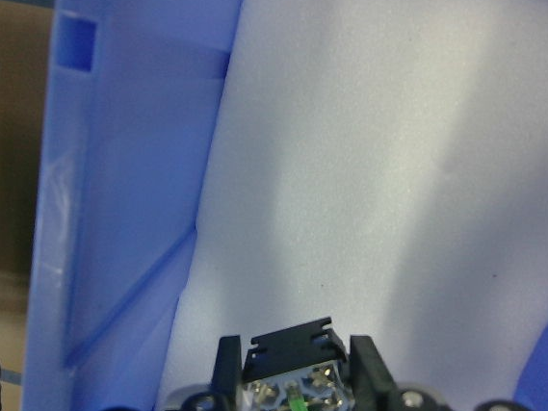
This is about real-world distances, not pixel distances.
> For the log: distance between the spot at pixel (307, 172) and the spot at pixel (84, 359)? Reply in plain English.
They're about 12.1 centimetres apart.
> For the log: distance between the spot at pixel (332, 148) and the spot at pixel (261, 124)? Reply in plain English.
They're about 3.4 centimetres apart.
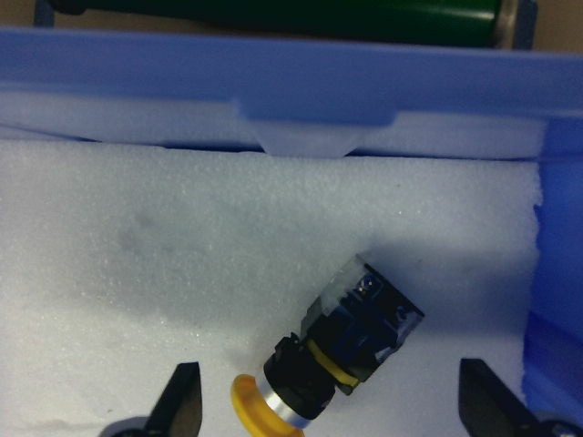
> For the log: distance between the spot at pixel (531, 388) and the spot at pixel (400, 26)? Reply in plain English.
They're about 16.7 centimetres apart.
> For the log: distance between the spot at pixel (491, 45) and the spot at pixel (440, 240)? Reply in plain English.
They're about 8.2 centimetres apart.
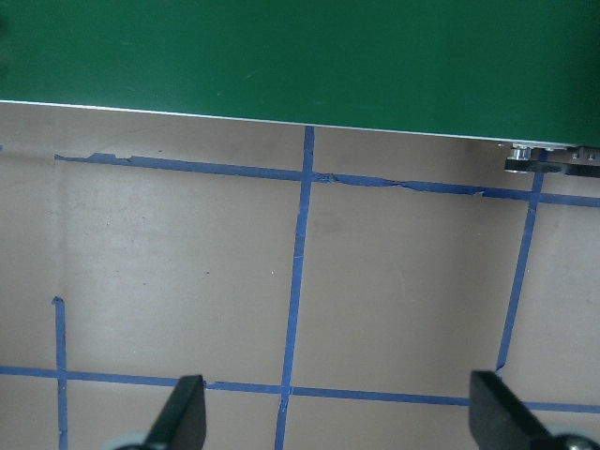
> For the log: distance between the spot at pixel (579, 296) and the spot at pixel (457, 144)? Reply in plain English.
They're about 22.0 centimetres apart.
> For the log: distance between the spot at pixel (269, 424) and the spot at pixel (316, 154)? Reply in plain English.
They're about 30.9 centimetres apart.
